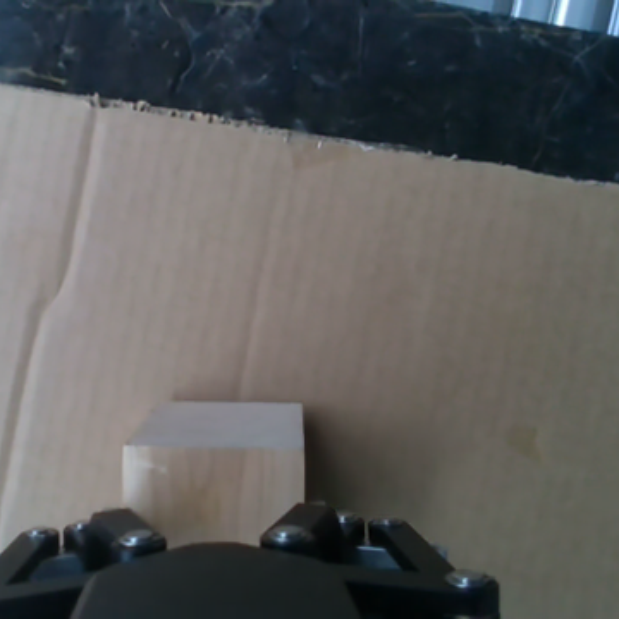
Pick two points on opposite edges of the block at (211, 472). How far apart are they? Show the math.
Real size: about 4.3 cm
Edges: (122, 472), (303, 472)
Apparent size = 303 - 122 = 181 px
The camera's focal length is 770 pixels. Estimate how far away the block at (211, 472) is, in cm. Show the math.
Depth = focal length * real size / apparent size = 770 * 4.3 / 181 = 18.3 cm
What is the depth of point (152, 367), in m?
0.312
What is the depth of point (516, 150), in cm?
30.9
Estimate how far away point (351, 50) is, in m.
0.314
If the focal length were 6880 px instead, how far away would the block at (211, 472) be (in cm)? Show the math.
Depth = focal length * real size / apparent size = 6880 * 4.3 / 181 = 163.4 cm
